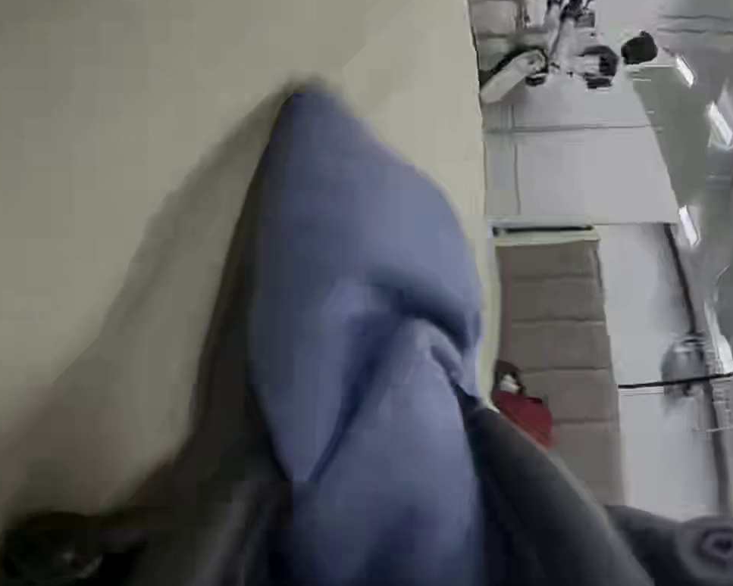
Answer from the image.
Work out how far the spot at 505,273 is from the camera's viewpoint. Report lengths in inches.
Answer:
53.8 inches
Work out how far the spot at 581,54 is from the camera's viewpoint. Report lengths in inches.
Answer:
79.9 inches
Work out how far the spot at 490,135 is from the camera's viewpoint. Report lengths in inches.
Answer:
131.7 inches
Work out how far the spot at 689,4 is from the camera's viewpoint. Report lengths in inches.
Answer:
148.6 inches
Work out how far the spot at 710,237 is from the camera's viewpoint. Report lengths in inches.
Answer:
248.6 inches
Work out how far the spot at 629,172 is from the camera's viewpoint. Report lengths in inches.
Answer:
110.5 inches
